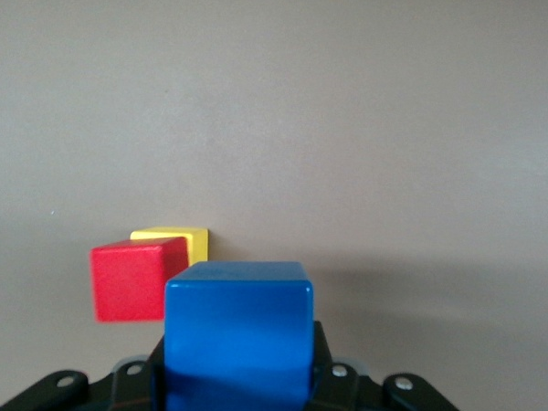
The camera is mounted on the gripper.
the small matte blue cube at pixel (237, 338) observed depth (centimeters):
12
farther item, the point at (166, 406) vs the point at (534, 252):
point at (534, 252)
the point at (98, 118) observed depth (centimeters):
32
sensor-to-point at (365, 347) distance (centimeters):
31
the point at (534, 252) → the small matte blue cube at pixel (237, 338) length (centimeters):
29
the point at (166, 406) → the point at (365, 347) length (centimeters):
23
